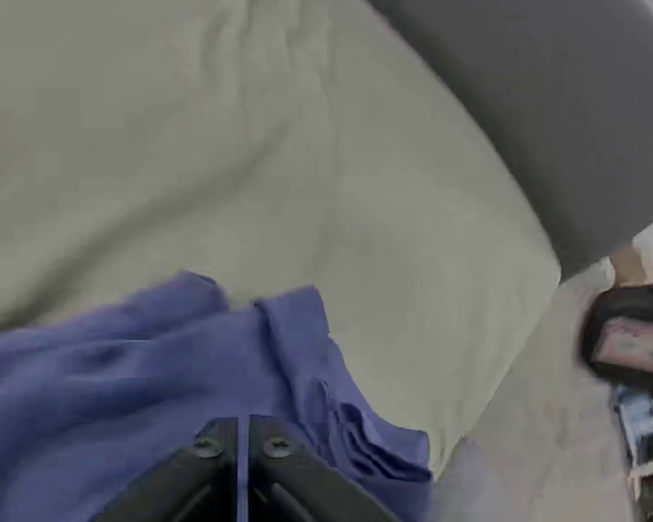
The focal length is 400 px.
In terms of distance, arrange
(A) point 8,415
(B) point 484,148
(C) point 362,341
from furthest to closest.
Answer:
1. (B) point 484,148
2. (C) point 362,341
3. (A) point 8,415

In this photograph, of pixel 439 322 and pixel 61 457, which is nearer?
pixel 61 457

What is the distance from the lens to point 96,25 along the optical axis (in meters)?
0.277

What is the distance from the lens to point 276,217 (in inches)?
11.88

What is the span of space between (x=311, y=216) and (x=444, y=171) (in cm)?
33.0

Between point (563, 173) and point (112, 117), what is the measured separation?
0.843m

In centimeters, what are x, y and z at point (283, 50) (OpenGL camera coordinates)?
(-4.5, 26.6, -45.9)

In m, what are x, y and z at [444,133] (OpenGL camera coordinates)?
(0.213, 0.219, -0.669)

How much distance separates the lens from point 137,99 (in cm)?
26.7

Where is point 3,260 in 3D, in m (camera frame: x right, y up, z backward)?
(-0.161, -0.001, -0.156)

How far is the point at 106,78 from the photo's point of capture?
0.842 feet

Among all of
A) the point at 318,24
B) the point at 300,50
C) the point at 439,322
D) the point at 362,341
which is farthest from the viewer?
the point at 318,24

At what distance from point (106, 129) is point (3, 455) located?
22.1cm

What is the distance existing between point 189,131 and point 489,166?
640mm

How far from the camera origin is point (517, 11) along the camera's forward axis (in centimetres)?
70.6

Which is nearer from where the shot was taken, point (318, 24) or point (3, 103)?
point (3, 103)

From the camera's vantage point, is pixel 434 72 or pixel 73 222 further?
pixel 434 72

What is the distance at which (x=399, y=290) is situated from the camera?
364mm

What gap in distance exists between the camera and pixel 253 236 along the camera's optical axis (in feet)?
0.908

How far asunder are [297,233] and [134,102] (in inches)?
6.42

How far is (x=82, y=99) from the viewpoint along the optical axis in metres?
0.233

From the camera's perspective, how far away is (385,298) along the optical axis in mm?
345

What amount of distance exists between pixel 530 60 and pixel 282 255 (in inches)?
30.59
